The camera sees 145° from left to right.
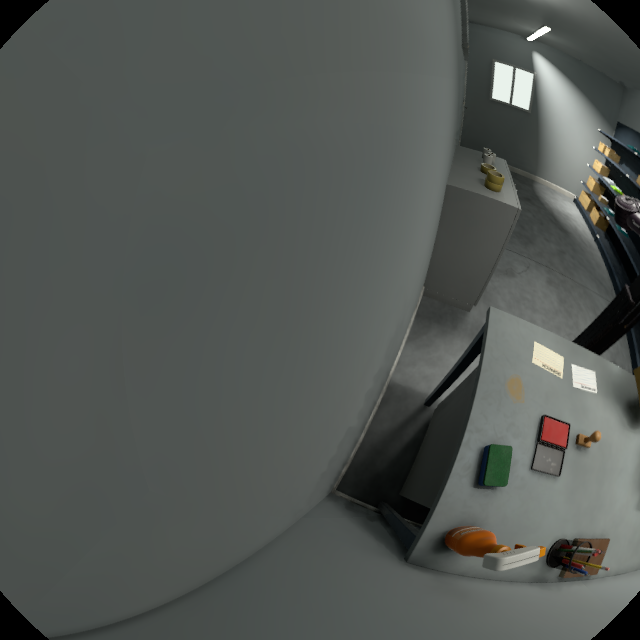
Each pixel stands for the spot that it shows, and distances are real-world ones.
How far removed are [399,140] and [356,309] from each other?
13.8 cm

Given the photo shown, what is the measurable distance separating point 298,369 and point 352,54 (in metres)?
0.152

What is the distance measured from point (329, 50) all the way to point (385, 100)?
0.237ft

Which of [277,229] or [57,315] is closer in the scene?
[57,315]

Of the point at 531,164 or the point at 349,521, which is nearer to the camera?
the point at 349,521

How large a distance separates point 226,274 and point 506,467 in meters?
0.625

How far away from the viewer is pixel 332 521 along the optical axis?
51.0 centimetres

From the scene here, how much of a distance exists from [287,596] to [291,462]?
154mm

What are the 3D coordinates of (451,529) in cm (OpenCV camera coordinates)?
(27.7, 44.1, 35.0)

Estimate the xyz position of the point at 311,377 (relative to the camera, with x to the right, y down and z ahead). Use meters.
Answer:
(-0.005, 0.035, 0.151)

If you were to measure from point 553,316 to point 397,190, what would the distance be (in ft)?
7.579

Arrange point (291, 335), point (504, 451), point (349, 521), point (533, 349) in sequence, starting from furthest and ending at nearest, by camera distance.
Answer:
point (349, 521) → point (533, 349) → point (504, 451) → point (291, 335)

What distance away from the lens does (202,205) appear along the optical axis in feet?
0.153

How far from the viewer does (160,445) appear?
55mm

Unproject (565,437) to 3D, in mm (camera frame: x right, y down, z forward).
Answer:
(629, 301, 375)

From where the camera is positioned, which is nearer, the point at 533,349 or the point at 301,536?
the point at 301,536

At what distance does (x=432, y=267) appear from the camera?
1528 mm

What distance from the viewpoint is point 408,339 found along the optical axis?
1.591 metres

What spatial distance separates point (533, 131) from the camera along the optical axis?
226.5cm

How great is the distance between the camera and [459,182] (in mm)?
1052

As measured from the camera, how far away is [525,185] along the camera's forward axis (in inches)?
109.28

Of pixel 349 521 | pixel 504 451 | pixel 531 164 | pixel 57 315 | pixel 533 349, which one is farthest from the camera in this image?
pixel 531 164

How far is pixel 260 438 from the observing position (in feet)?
0.375
